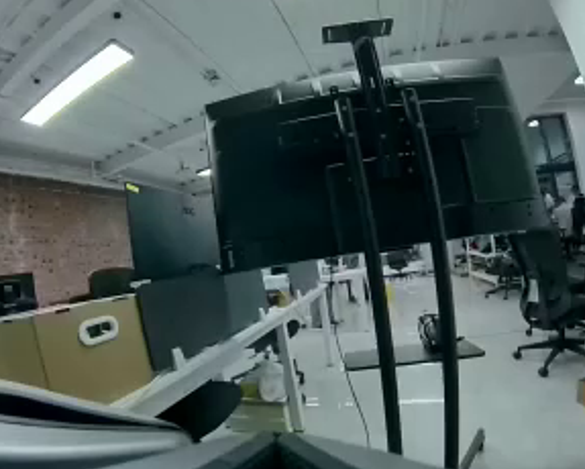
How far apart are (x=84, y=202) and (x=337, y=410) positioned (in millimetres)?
3913

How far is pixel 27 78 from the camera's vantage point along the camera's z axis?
1953mm

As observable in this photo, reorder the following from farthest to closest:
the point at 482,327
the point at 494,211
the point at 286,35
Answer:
the point at 482,327
the point at 286,35
the point at 494,211

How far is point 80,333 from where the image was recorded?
20.42 inches

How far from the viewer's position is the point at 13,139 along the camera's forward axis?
8.547 ft

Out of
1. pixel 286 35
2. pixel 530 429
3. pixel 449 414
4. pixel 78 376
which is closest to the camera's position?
pixel 78 376

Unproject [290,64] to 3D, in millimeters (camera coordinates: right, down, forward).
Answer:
(-10, -1608, 2789)

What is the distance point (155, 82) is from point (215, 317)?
254.5 cm

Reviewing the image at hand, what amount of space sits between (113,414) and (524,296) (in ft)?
8.21

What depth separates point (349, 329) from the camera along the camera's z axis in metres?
3.74

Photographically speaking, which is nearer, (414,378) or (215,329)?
(215,329)

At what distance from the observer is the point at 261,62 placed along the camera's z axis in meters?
2.68

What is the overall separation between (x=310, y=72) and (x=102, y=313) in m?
3.02

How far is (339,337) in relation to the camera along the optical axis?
11.373ft

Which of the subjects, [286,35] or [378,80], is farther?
[286,35]

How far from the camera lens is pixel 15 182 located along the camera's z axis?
2.76 meters

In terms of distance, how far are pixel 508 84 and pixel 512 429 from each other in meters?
1.55

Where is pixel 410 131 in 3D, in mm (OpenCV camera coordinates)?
(367, -327, 932)

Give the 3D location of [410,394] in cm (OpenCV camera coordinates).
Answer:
(79.5, 103.1, 178.3)

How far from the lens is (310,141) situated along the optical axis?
99.5 centimetres

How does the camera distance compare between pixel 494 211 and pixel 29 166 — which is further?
pixel 29 166

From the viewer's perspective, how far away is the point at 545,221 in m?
0.91

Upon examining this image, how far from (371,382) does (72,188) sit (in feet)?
13.43
